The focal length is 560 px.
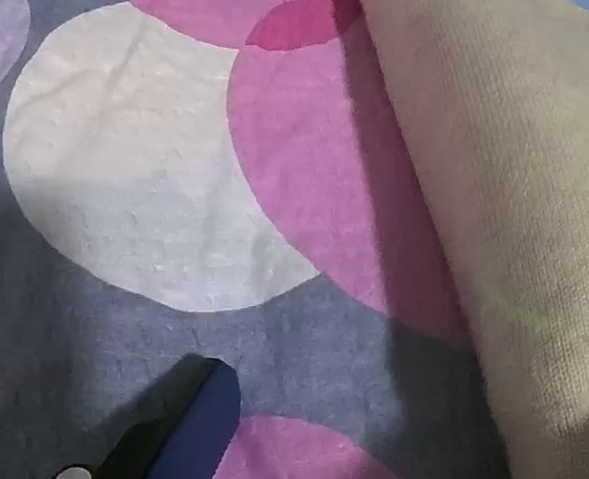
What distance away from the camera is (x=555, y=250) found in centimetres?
11.3

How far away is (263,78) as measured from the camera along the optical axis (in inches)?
6.67

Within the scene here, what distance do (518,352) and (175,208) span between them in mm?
87

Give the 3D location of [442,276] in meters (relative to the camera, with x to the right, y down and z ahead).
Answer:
(0.040, 0.010, 0.147)

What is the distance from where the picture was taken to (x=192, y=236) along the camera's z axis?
0.132 metres

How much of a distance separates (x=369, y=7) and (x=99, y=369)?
0.154 meters

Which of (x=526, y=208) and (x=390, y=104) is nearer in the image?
(x=526, y=208)

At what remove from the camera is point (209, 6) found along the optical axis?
180 millimetres

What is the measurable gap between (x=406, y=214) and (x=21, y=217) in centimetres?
10.4

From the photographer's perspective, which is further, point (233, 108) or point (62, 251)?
point (233, 108)

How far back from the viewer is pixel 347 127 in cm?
16.8

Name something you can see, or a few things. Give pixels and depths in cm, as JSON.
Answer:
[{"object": "beige folded cloth", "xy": [579, 172], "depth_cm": 12.4}, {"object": "polka-dot bedspread", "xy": [146, 155], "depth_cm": 14.1}]

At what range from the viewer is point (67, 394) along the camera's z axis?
0.102 meters

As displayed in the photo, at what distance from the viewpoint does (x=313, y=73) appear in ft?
0.586

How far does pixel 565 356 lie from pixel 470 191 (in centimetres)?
5.0

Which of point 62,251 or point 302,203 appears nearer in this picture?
point 62,251

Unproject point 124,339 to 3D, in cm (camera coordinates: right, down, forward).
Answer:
(-3.7, 2.1, 11.3)

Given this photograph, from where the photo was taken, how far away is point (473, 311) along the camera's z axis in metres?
0.125
